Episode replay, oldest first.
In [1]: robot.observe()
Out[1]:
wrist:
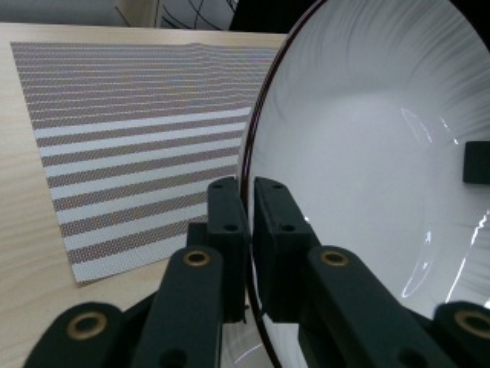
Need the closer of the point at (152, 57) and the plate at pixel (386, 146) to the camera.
The plate at pixel (386, 146)
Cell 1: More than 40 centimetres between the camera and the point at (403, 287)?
No
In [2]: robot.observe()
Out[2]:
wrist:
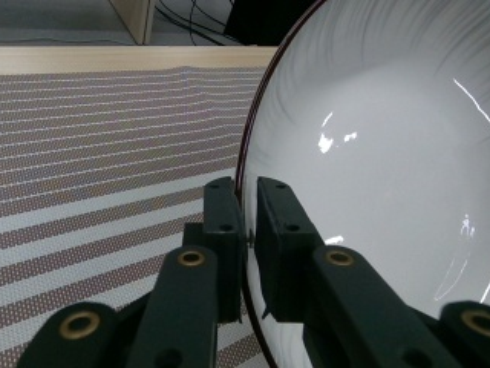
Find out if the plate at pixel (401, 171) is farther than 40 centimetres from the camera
No
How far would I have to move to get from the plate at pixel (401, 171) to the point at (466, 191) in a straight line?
About 3.7 centimetres
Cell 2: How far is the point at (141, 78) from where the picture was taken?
About 33.9 centimetres
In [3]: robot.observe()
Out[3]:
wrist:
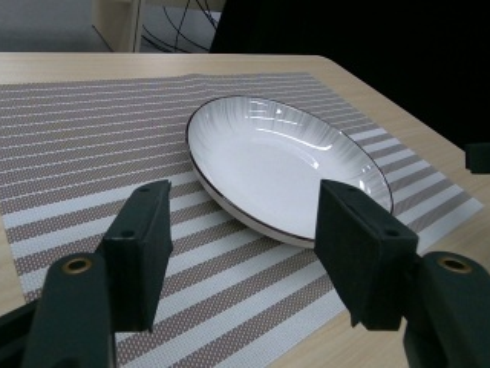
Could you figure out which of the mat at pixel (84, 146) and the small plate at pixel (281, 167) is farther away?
The small plate
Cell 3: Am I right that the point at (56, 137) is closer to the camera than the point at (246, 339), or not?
No
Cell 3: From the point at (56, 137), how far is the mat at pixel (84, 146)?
About 2.4 centimetres
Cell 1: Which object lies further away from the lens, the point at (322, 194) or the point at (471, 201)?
The point at (471, 201)
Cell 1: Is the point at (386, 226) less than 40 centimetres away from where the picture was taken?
Yes
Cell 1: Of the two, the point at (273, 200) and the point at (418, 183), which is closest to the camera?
The point at (273, 200)
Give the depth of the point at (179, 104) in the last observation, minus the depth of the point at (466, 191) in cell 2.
17.0 centimetres
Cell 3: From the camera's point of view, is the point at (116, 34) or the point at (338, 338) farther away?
The point at (116, 34)
